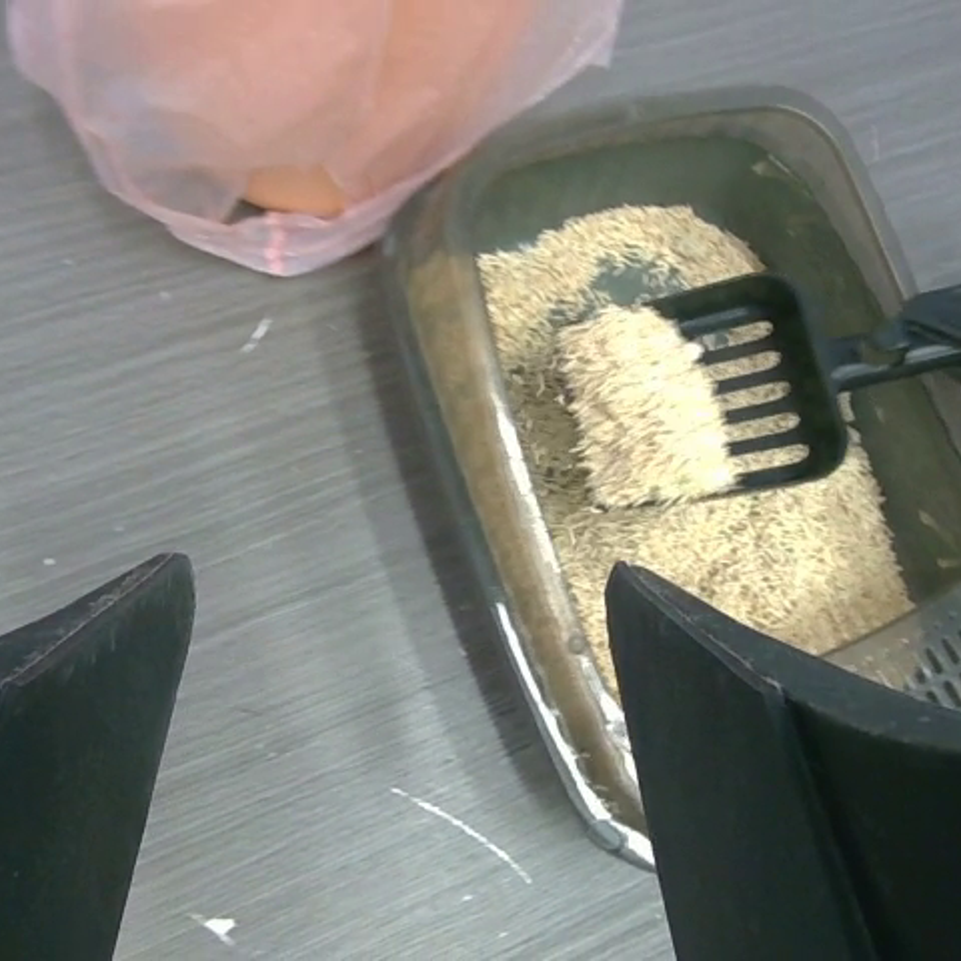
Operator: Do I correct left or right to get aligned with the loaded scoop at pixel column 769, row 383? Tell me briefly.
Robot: Going by the photo, right.
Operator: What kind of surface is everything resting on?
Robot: a grey, streaky wood-look surface
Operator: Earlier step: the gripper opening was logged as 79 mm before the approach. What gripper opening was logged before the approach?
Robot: 79 mm
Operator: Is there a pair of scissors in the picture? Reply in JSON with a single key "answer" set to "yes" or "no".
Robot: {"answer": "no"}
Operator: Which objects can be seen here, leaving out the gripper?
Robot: litter tray, pellets, slotted scoop, pink plastic bag
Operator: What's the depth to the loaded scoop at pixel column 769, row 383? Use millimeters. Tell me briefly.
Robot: 348 mm.
